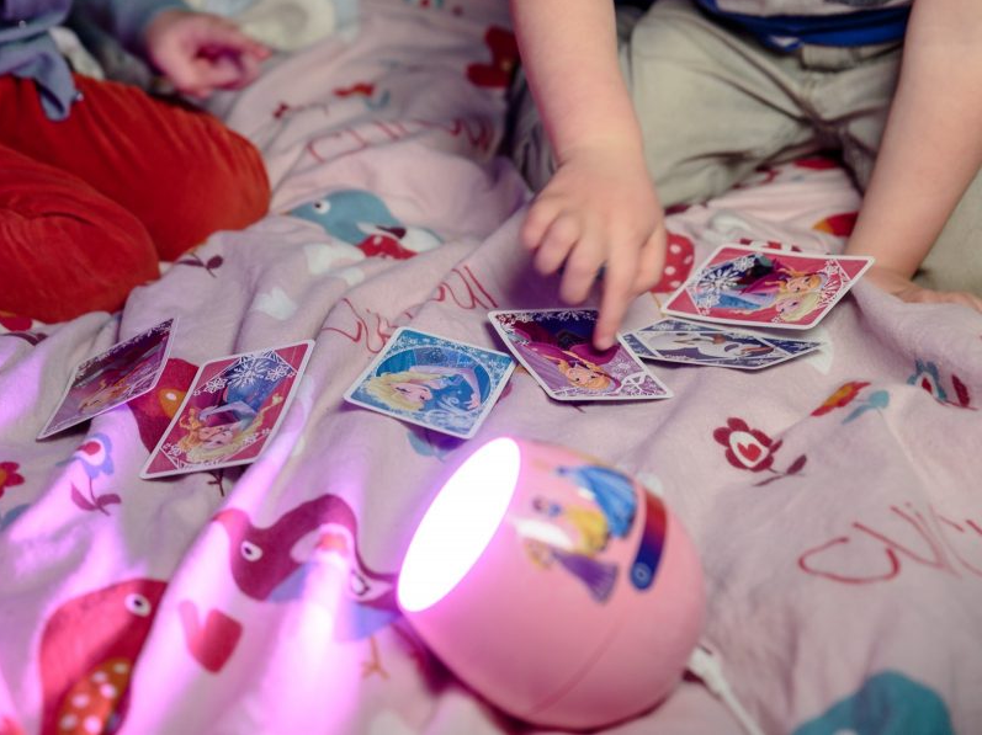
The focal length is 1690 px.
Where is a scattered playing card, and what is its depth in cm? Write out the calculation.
Location: (766, 287)
Endpoints: (668, 301), (863, 275)
Apparent size = √((863 − 668)² + (301 − 275)²) = 197 px
Real size ≈ 8.3 cm
Depth = focal length × real size ÷ apparent size = 1690 × 8.3 ÷ 197 = 71.2 cm
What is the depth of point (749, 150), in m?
0.866
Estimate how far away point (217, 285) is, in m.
0.764
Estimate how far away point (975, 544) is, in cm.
58.1
